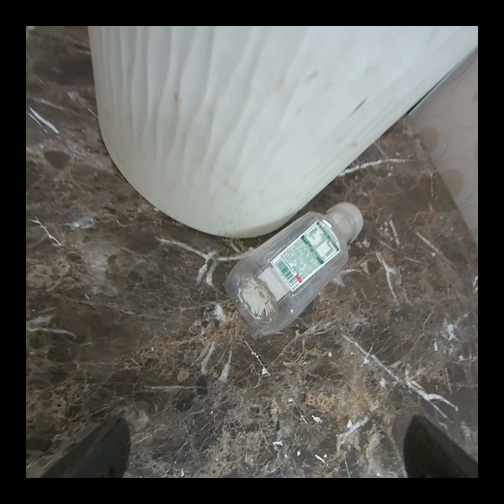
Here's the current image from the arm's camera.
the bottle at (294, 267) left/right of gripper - Right.
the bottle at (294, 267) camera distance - 8.1 inches.
